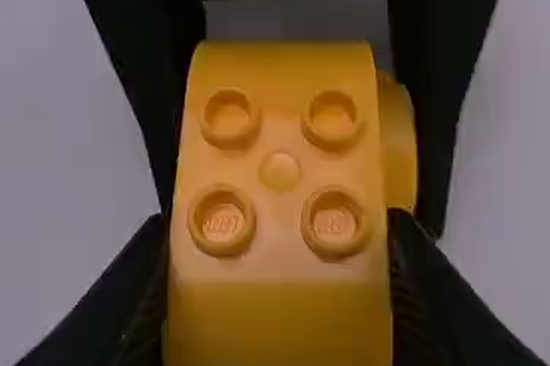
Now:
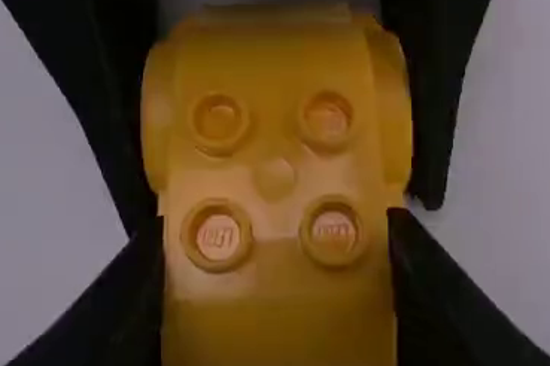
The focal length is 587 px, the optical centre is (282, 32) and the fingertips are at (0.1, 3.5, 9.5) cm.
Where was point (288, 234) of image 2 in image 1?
[290, 222]
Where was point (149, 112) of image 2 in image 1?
[183, 126]
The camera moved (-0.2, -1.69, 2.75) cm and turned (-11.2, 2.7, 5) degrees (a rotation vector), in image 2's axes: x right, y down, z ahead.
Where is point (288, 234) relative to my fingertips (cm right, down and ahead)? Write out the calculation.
Match in image 1: (290, 222)
Lens distortion: small
With the camera's turn undone = (290, 222) rotated by (11.2, -2.7, -5) degrees = (273, 101)
Shift in y = 101 - 234 = -133 px
Pixels from centre = 101 - 32 = 69 px
Depth = (focal length * move down - pixels from centre * move ahead) / shift = (587 * (-1.69) - 69 * 2.75) / (-133) = (-992.03 - 189.75) / (-133) = -1181.78 / (-133) = 8.9 cm
Right of the camera = (x - centre x) * depth / focal length = (288 - 282) * 8.9 / 587 = 0.1 cm
Down from the camera = (y - centre y) * depth / focal length = (234 - 32) * 8.9 / 587 = 3.1 cm
From the fingertips = (right, down, depth) - fingertips = (0.1, 3.1, 8.9) - (0.1, 3.5, 9.5) = (0.0, -0.4, -0.6) cm
Between the fingers? yes
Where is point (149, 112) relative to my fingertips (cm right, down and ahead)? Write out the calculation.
Match in image 1: (183, 126)
Lens distortion: small
With the camera's turn undone = (183, 126) rotated by (11.2, -2.7, -5) degrees = (159, 20)
Shift in y = 20 - 112 = -92 px
Pixels from centre = 20 - 32 = -12 px
Depth = (focal length * move down - pixels from centre * move ahead) / shift = (587 * (-1.69) - (-12) * 2.75) / (-92) = (-992.03 - (-33)) / (-92) = -959.03 / (-92) = 10.4 cm
Right of the camera = (x - centre x) * depth / focal length = (149 - 282) * 10.4 / 587 = -2.4 cm
Down from the camera = (y - centre y) * depth / focal length = (112 - 32) * 10.4 / 587 = 1.4 cm
From the fingertips = (right, down, depth) - fingertips = (-2.4, 1.4, 10.4) - (0.1, 3.5, 9.5) = (-2.5, -2.1, 0.9) cm
Between the fingers? no
